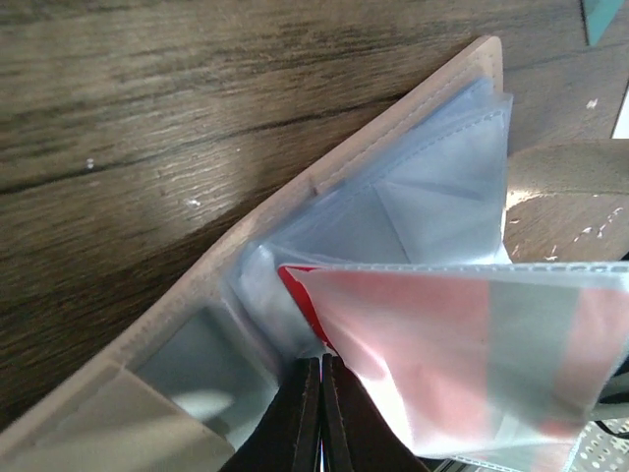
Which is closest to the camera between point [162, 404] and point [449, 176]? Point [162, 404]
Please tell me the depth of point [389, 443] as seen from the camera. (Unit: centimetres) 5.5 centimetres
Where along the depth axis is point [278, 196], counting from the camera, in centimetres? 7.0 centimetres
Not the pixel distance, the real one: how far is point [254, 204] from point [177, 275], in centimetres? 1.8 centimetres
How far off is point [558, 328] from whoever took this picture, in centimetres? 5.8 centimetres
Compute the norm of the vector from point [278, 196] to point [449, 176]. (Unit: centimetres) 4.3 centimetres
